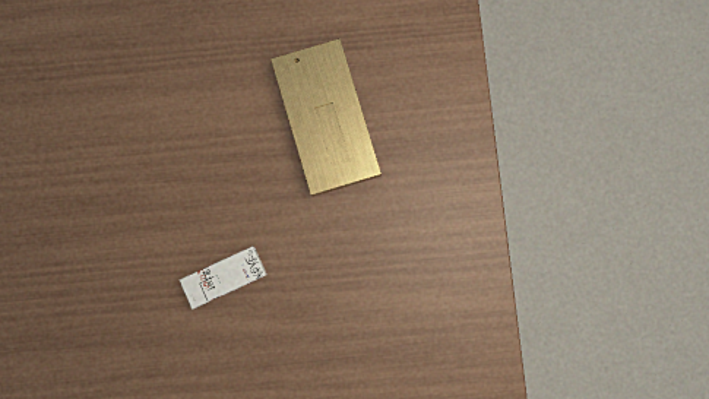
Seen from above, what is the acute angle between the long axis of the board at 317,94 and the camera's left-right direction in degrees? about 73 deg
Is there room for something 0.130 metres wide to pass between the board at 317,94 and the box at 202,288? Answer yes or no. no
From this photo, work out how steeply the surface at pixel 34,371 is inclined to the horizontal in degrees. about 0 deg
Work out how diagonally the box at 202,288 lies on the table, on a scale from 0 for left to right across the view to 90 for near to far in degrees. about 25 deg
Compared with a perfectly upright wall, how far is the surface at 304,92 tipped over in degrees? about 90 deg
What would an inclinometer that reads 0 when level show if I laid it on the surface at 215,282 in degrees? about 0 deg
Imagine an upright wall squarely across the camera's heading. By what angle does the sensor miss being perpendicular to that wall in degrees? about 5 deg
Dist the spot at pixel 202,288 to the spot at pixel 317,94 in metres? about 0.238 metres
